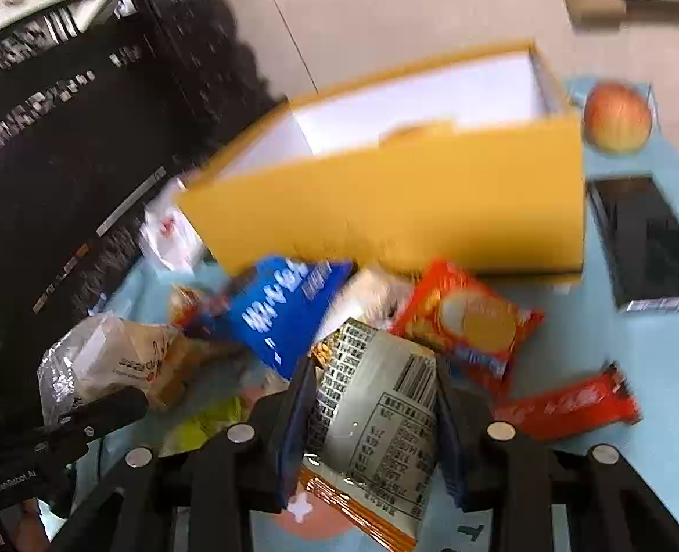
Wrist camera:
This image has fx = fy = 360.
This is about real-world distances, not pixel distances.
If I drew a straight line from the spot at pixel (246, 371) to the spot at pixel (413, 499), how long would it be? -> The actual distance between the spot at pixel (246, 371) and the spot at pixel (413, 499) is close to 8.6 in.
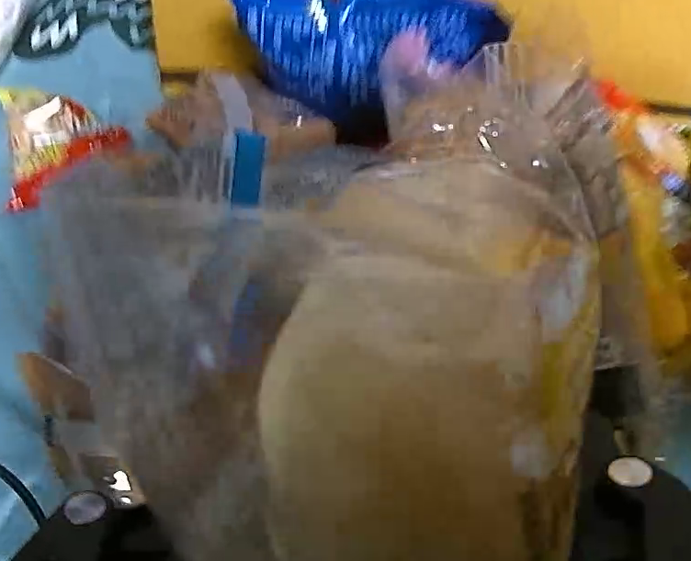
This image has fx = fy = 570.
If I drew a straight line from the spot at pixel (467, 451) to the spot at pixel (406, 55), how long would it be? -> The actual distance between the spot at pixel (467, 451) and the spot at pixel (406, 55) is close to 5.4 in.
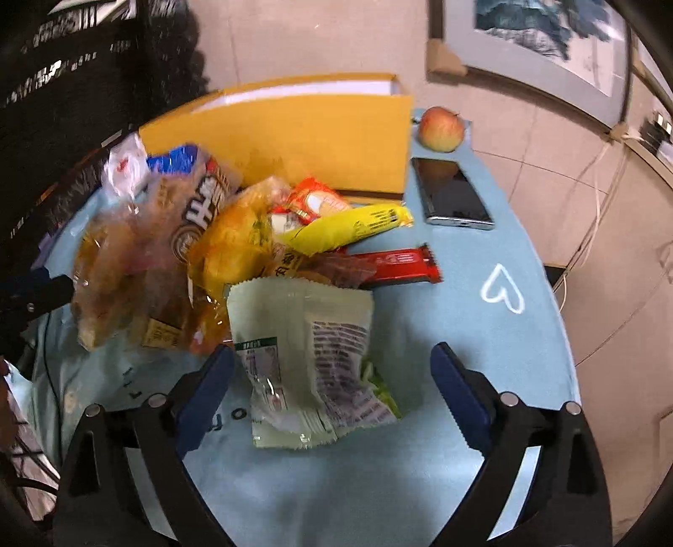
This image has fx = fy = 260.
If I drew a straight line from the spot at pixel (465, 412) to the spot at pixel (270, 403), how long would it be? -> The actual distance between the spot at pixel (465, 412) and the spot at pixel (270, 403) is close to 3.5 in.
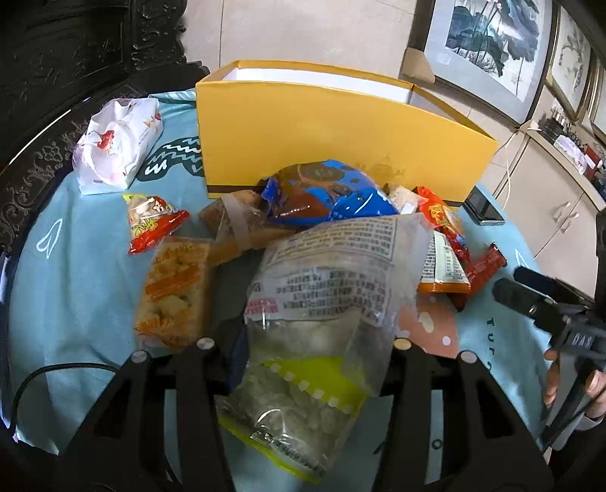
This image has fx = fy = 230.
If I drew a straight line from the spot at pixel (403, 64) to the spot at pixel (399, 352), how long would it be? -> The actual distance between the spot at pixel (403, 64) and the spot at pixel (399, 352) is close to 27.2 in.
